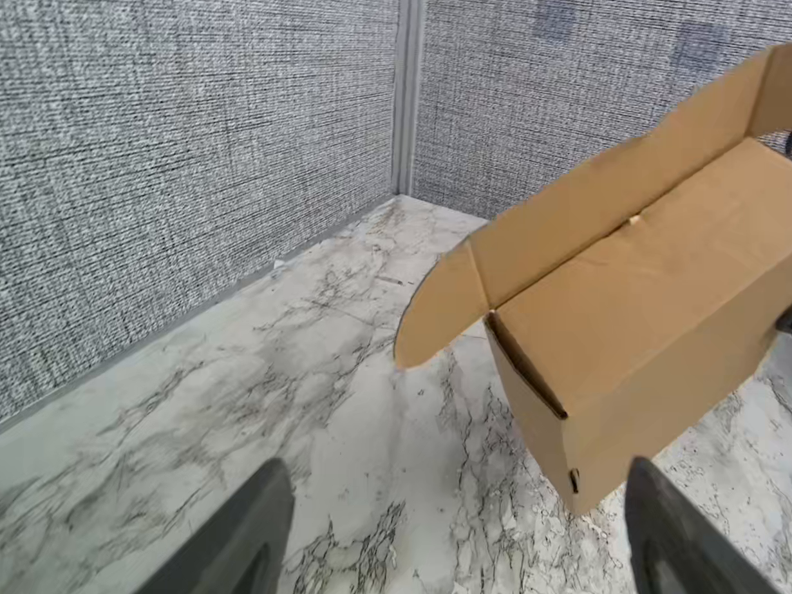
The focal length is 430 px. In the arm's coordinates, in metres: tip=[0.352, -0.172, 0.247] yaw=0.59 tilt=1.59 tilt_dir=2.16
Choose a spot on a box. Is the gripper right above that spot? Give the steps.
Box: at (635, 277)
Spot straight below the gripper: below the picture
Offset right in the picture: about 0.075 m
Offset up in the picture: about 0.086 m
Picture right, in the arm's axes = (cos(yaw), sin(yaw)) = (cos(0.59), sin(0.59)) = (0.831, 0.556)
Picture up, in the arm's axes = (-sin(yaw), cos(yaw)) = (-0.556, 0.831)
Move = offset right * picture right + offset up * picture up = 0.075 * (0.831, 0.556) + 0.086 * (-0.556, 0.831) = (0.015, 0.113) m
Goal = tip + move = (0.352, -0.172) + (0.015, 0.113) = (0.367, -0.059) m
Distance to move = sqrt(0.015^2 + 0.113^2) = 0.114 m
Lined up (within 0.02 m)? 0.114 >= 0.02, so no
